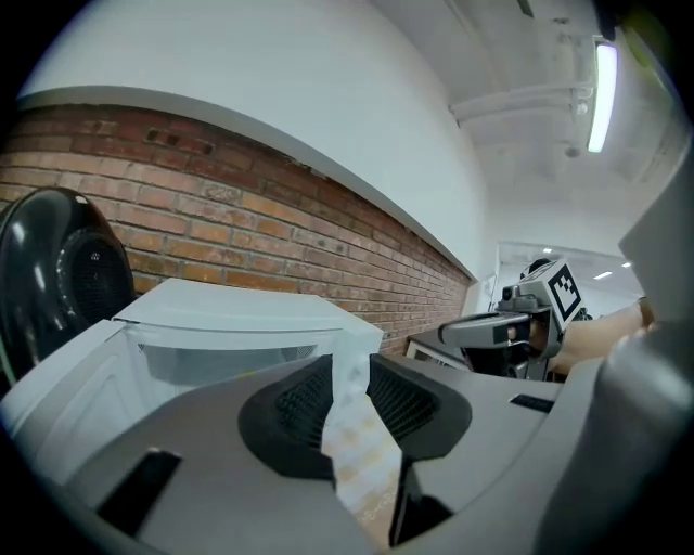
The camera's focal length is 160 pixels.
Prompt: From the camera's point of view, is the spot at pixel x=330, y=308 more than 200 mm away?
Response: Yes

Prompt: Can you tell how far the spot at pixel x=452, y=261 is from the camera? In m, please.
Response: 1.334 m

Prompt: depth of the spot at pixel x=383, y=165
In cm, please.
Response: 53.7 cm

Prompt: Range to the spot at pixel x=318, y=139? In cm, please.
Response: 37.2 cm

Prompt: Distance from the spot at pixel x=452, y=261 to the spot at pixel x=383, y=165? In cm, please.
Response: 117.4 cm

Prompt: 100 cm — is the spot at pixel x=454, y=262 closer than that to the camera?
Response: No

